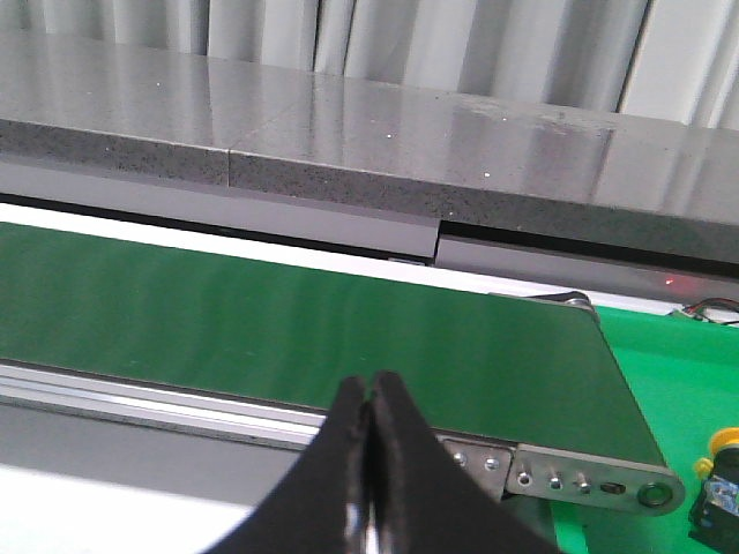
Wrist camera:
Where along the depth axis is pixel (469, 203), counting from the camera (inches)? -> around 22.1 in
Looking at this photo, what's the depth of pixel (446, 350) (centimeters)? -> around 34.2 cm
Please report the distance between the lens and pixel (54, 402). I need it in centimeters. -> around 29.6 cm
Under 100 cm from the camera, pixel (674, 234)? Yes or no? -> yes
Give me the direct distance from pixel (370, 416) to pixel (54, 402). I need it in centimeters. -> around 26.2 cm
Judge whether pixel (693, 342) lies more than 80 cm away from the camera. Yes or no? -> no
